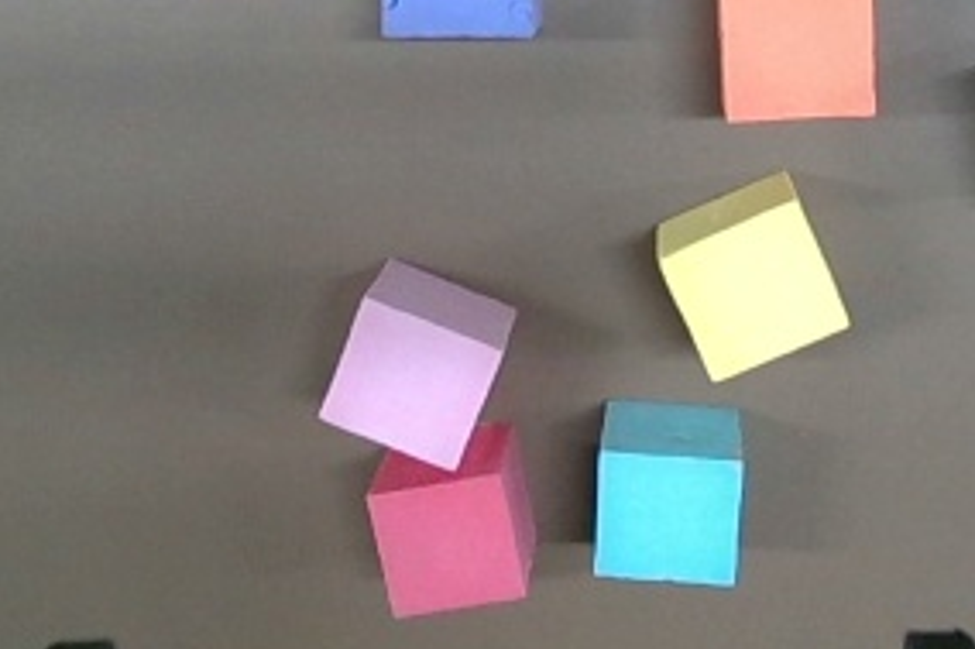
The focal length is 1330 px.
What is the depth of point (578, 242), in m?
0.600
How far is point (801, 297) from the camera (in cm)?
54.1
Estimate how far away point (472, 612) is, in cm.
64.3
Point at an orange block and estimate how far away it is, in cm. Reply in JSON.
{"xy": [798, 42], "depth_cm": 51.8}
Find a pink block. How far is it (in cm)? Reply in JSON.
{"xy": [454, 530], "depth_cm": 57.2}
